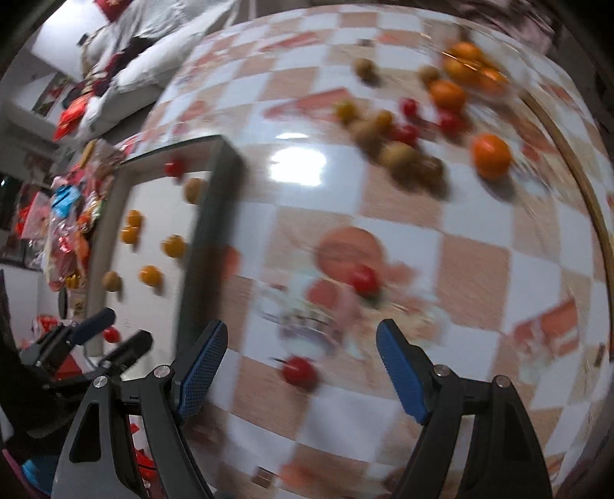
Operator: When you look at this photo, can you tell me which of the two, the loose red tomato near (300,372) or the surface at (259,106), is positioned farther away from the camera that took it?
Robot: The surface at (259,106)
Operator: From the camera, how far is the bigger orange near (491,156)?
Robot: About 11.8 centimetres
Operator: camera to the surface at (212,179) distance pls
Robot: About 18.2 centimetres
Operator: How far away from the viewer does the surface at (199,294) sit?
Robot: About 19.0 centimetres
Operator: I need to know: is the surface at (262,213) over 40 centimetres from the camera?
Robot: Nope
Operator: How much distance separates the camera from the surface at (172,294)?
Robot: About 20.8 centimetres
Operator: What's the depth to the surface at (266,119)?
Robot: About 21.3 centimetres
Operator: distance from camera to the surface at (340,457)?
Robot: About 14.2 centimetres
